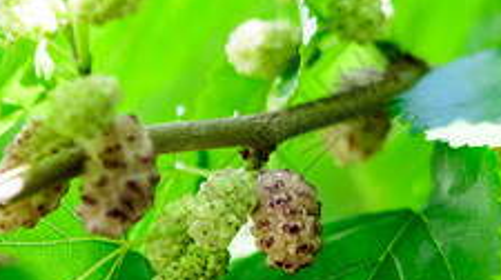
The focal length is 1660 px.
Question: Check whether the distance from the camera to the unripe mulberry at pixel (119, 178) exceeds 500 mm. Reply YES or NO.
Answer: NO

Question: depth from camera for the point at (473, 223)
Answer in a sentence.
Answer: Seen from the camera, the point at (473, 223) lies at a depth of 296 mm.

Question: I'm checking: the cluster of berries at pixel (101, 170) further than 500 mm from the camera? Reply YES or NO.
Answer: NO

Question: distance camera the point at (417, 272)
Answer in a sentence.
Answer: The point at (417, 272) has a depth from the camera of 304 mm.

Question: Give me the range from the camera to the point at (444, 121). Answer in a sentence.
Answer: From the viewpoint of this photo, the point at (444, 121) is 295 mm away.

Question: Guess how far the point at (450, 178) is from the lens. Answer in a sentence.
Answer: The depth of the point at (450, 178) is 306 mm.

